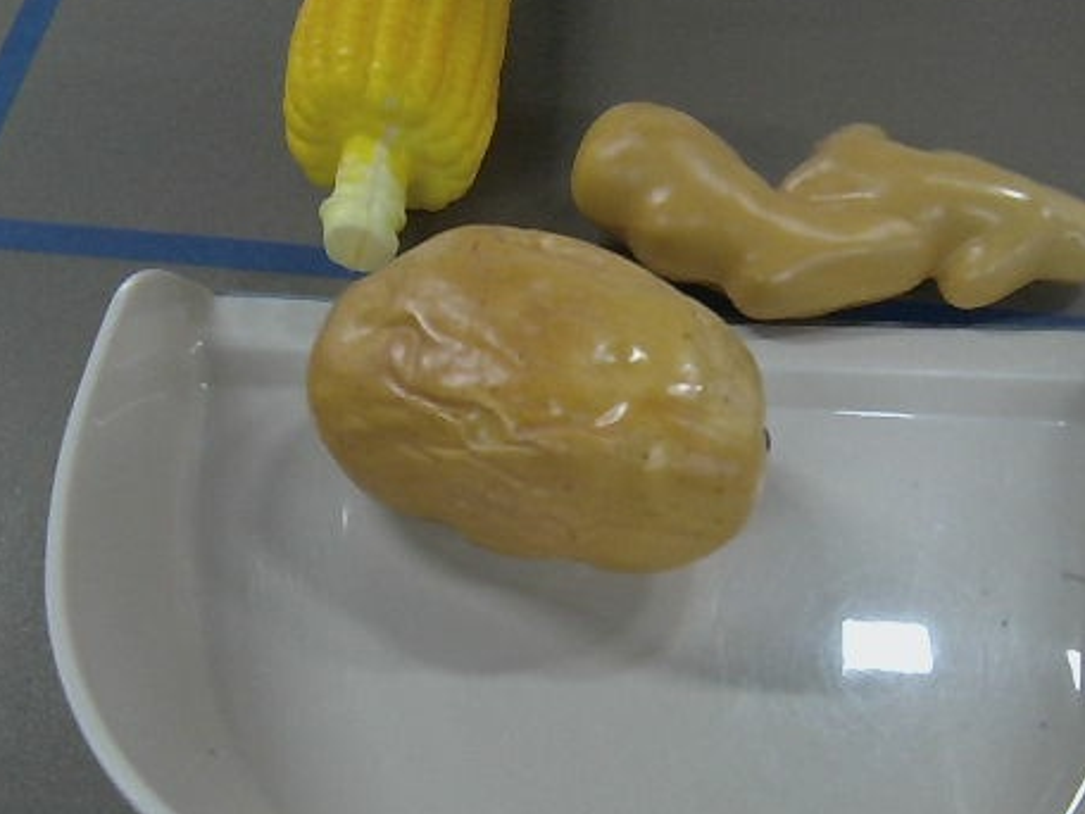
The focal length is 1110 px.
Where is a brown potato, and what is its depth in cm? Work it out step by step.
Location: (527, 393)
Endpoints: (333, 308), (758, 488)
Span in pixels = sqrt((758 - 333)^2 + (488 - 308)^2) = 462 px
Actual span ≈ 8.7 cm
Distance from the camera = focal length * actual span / span in pixels = 1110 * 8.7 / 462 = 20.9 cm
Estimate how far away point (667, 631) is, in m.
0.233
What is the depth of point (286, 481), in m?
0.248
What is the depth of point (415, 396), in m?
0.198
